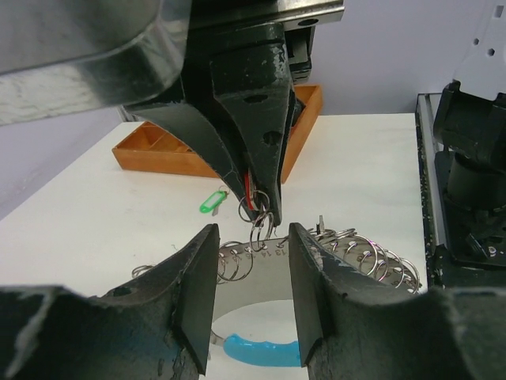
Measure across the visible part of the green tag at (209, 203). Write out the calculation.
Actual size: about 4.8 cm
Endpoints: (201, 212), (223, 191)
Size in pixels = sqrt((223 - 201)^2 + (212 - 191)^2) = 30 px
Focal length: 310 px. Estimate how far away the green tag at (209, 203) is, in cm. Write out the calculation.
Distance from the camera = focal length * actual size / size in pixels = 310 * 4.8 / 30 = 49.6 cm
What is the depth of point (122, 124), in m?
0.81
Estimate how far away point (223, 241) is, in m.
0.41
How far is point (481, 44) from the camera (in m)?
0.26
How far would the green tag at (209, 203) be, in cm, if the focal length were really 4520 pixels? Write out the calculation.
Distance from the camera = focal length * actual size / size in pixels = 4520 * 4.8 / 30 = 723.2 cm
